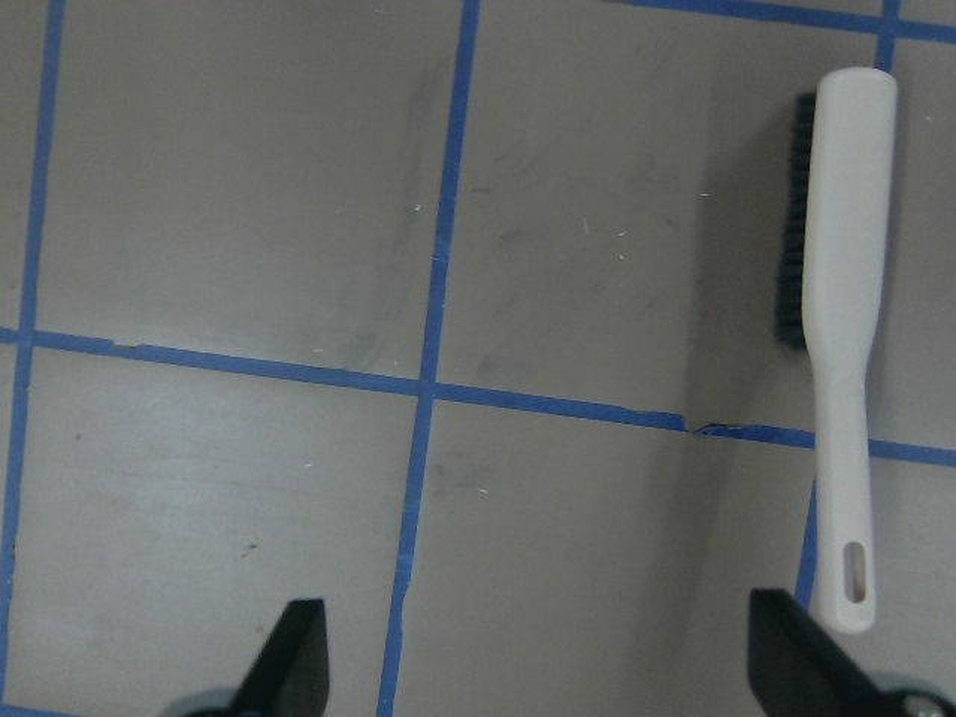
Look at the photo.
the handle @ (844, 590) real-world length (cm): 12
